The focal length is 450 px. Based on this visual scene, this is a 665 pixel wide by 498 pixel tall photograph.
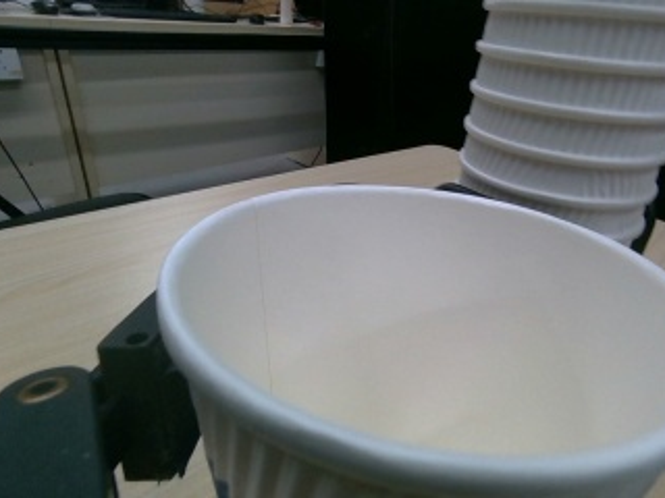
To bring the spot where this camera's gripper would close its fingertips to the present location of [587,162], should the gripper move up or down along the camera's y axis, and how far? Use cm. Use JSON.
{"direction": "up", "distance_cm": 3.6}

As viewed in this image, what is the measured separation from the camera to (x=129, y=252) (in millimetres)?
369

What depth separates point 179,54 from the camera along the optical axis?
152.4 cm

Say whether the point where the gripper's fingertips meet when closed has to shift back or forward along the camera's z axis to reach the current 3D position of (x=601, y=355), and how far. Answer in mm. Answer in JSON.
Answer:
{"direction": "back", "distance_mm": 32}

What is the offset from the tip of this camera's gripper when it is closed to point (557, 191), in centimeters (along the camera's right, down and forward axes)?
(6.1, -2.8, 4.0)

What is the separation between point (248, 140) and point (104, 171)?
53.6 centimetres

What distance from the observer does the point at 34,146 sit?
135.7 cm

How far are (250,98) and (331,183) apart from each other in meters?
1.366

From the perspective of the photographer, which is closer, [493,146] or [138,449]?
[138,449]

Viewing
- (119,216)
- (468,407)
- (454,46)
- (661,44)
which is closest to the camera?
(468,407)

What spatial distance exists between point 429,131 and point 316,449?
1525mm

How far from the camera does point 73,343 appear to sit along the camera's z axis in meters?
0.275

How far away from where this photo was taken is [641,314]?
0.248 feet

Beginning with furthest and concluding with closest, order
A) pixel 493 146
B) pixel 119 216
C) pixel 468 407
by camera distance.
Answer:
pixel 119 216 → pixel 493 146 → pixel 468 407

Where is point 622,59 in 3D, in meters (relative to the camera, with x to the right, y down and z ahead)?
(0.087, -0.057, 0.129)

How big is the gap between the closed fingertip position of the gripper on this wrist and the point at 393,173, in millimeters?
471

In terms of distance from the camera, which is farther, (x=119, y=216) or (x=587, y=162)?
(x=119, y=216)

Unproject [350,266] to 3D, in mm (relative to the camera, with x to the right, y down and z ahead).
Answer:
(4, 4, 100)

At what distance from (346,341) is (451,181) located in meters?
0.486

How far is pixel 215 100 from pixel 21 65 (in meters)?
0.573

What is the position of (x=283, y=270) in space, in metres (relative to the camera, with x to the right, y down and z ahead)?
(-0.010, 0.004, 0.093)

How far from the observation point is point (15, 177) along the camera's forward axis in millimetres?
1353

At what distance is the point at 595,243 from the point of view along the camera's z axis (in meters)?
0.089

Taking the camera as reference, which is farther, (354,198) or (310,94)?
(310,94)

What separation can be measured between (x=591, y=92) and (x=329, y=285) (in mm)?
107

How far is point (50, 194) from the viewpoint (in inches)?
56.42

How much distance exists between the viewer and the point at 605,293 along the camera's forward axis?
0.084 m
